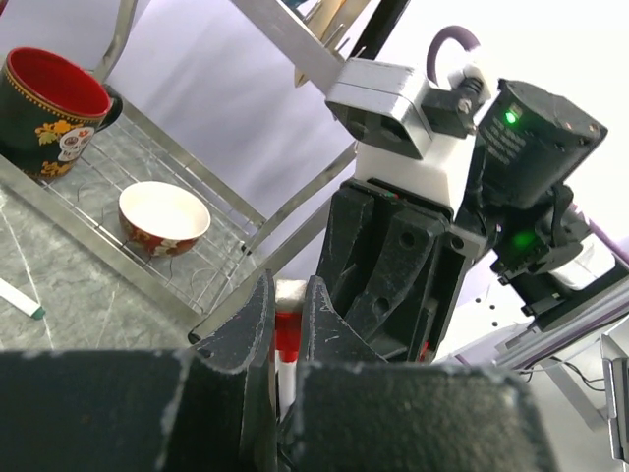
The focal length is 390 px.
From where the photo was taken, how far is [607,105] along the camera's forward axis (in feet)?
2.08

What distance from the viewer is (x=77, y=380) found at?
0.106ft

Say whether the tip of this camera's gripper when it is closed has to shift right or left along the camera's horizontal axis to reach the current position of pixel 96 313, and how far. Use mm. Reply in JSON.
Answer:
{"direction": "left", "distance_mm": 238}

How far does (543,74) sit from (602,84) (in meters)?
0.10

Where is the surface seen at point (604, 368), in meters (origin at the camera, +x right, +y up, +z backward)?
(0.425, -0.189, -0.554)

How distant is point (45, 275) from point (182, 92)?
0.50 meters

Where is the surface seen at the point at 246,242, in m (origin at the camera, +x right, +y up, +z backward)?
(-0.130, -0.007, -0.749)

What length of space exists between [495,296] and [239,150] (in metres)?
0.55

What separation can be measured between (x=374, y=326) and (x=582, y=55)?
2.270 feet

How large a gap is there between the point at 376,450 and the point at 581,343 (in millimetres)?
831

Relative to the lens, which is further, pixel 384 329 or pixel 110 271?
pixel 110 271

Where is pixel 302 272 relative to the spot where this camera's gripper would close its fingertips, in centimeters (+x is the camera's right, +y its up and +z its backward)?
(-1.8, -5.6, -68.1)

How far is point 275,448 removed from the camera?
8.0 cm

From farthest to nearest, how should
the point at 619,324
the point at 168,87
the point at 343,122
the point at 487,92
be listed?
1. the point at 168,87
2. the point at 619,324
3. the point at 343,122
4. the point at 487,92

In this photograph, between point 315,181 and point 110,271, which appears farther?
point 315,181

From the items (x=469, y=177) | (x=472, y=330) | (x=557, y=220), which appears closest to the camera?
(x=469, y=177)

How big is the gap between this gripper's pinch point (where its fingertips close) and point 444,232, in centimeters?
7.1

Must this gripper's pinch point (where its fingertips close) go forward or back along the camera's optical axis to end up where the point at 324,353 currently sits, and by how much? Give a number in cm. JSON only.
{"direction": "back", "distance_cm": 7.2}

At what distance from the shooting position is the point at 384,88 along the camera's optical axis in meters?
0.15

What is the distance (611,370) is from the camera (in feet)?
1.82

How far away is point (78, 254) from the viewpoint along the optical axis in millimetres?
464

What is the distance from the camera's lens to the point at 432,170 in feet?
0.58

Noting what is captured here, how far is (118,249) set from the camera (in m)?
0.46

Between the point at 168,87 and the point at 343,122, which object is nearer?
the point at 343,122

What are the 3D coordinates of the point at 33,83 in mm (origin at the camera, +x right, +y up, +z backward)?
(-332, 185, -452)

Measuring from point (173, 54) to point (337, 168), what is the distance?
439 millimetres

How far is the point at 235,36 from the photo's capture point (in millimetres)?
728
